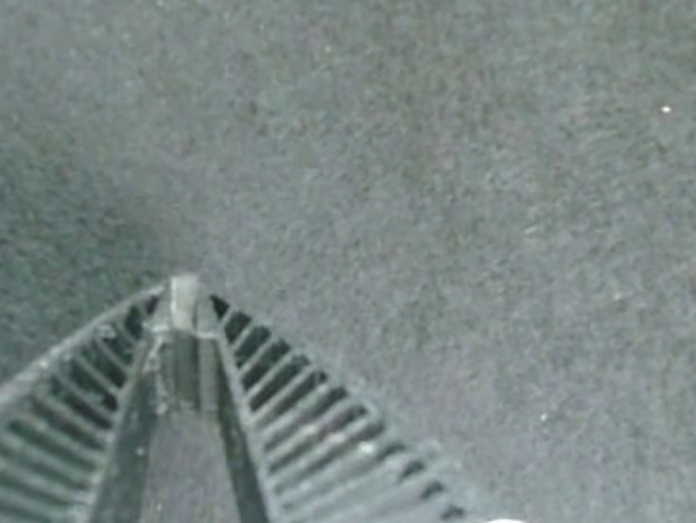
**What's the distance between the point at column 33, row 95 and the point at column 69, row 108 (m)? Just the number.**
0.006

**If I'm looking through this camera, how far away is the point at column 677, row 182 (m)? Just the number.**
0.139

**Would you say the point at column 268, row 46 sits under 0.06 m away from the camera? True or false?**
False

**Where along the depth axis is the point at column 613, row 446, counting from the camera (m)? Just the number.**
0.138

